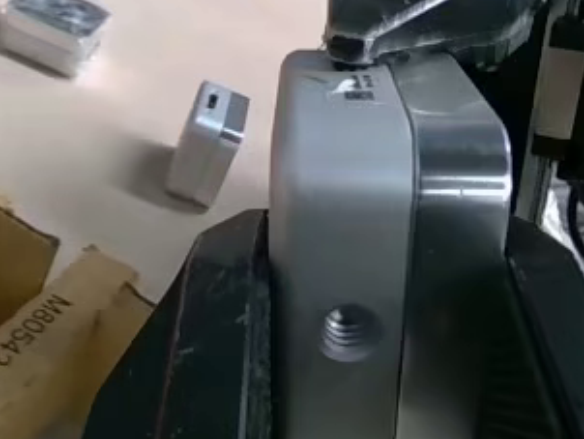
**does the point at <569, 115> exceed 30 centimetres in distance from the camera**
no

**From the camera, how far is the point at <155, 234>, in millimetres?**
297 millimetres

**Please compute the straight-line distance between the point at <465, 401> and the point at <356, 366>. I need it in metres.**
0.012 metres

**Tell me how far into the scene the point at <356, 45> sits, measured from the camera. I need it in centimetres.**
9.2 centimetres

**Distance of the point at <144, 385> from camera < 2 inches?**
no

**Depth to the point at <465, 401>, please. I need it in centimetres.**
8.3 centimetres

